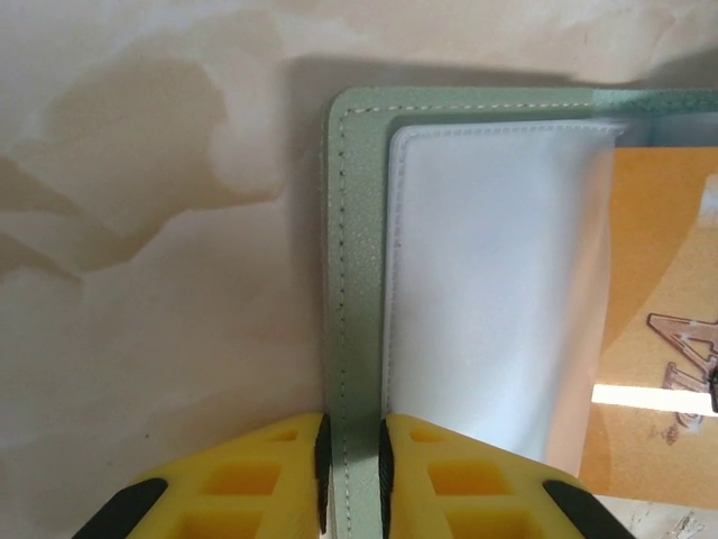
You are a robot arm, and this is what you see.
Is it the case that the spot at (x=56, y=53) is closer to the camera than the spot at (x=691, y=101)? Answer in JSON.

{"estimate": true}

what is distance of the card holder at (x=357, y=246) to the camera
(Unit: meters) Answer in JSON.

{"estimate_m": 0.079}

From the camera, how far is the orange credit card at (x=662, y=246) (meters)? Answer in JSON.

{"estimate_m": 0.090}

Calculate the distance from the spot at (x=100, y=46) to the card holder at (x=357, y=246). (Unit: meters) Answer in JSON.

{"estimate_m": 0.049}

